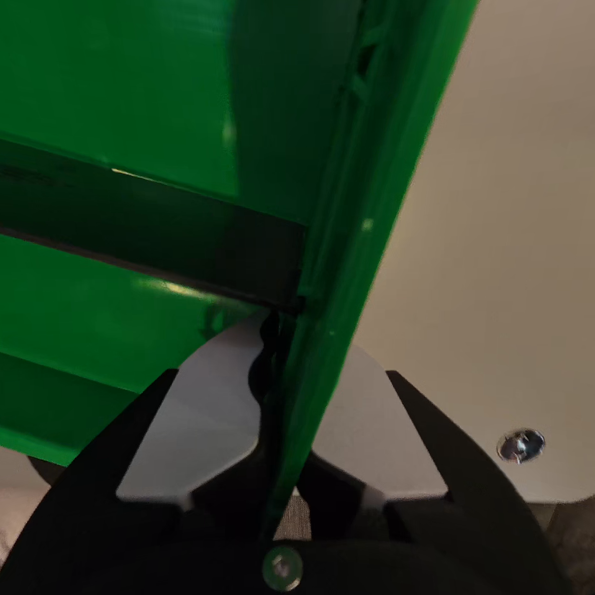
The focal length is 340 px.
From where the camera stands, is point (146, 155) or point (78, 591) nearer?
point (78, 591)

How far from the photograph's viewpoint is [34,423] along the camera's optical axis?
17.1cm

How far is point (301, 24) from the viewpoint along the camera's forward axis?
123 mm

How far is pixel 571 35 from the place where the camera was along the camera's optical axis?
6.98 inches

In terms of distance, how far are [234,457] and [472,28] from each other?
0.216m

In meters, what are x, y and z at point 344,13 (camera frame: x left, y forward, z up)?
(-0.015, 0.121, 0.091)

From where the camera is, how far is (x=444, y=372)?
242mm

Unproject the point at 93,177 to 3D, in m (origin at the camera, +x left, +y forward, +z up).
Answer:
(0.080, 0.136, 0.046)

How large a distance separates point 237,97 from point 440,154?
118 millimetres

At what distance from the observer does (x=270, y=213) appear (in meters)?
0.149

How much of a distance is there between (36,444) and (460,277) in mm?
260

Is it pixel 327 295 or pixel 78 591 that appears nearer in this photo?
pixel 78 591

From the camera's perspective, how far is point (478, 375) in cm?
24.1

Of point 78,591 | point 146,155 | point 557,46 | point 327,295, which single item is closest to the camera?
point 78,591

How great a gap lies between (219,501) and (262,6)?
0.149 m

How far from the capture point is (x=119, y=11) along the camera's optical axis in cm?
12.7

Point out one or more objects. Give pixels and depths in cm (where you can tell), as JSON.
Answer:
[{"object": "round metal button", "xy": [520, 445], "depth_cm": 26.1}, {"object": "green bin", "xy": [342, 235]}]

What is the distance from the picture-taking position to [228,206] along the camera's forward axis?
14.5cm
